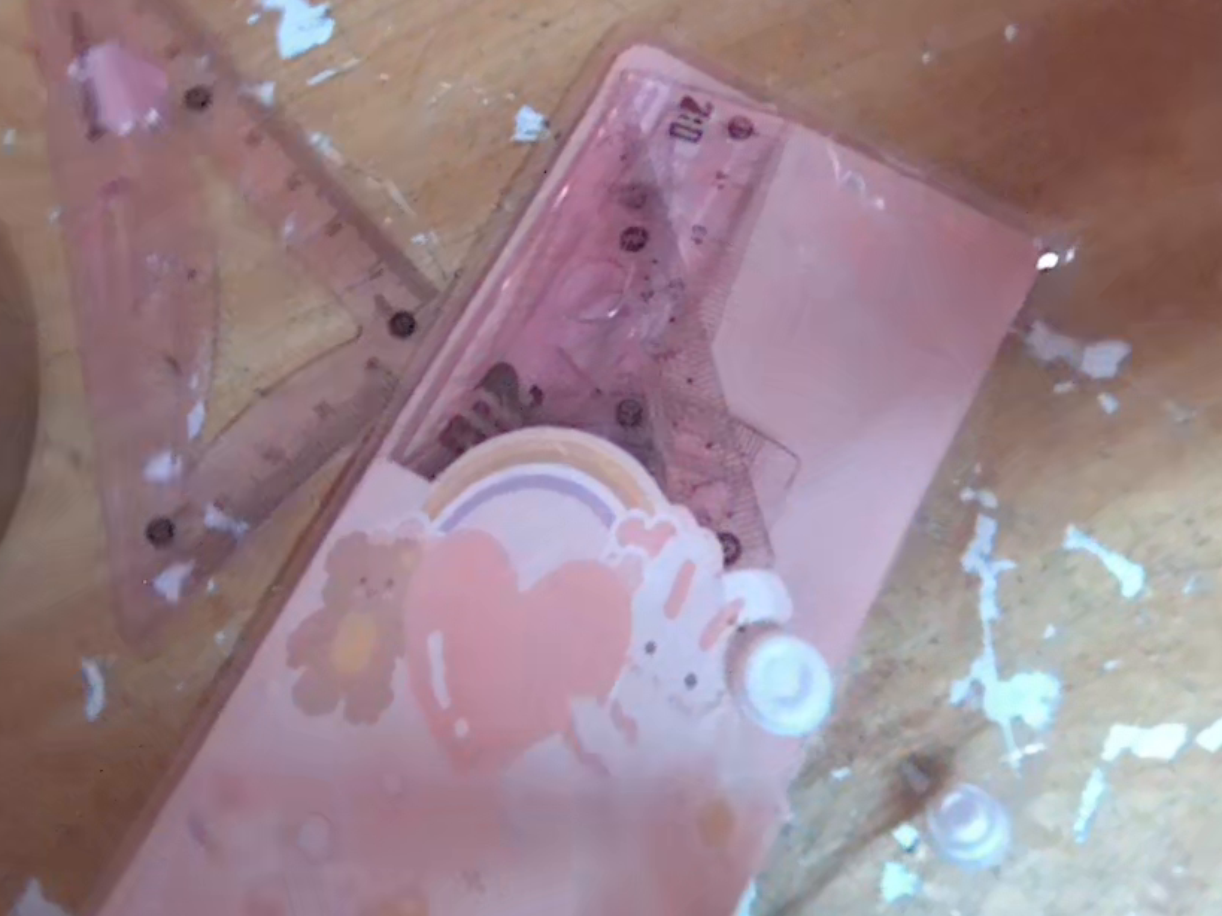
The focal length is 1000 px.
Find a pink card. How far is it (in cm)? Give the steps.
Position in the image: (494, 760)
Edge pixels: (316, 544), (790, 777)
Size in the image = √((790 - 316)² + (777 - 544)²) = 528 px
Actual size ≈ 8.0 cm
Distance = focal length × actual size / size in the image = 1000 × 8.0 / 528 = 15.2 cm
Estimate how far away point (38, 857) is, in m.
0.143
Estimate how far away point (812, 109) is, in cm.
17.8
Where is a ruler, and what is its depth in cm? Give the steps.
Position in the image: (166, 137)
Edge pixels: (67, 250), (359, 208)
Size in the image = √((359 - 67)² + (250 - 208)²) = 295 px
Actual size ≈ 4.7 cm
Distance = focal length × actual size / size in the image = 1000 × 4.7 / 295 = 15.9 cm
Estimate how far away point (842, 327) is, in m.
0.169
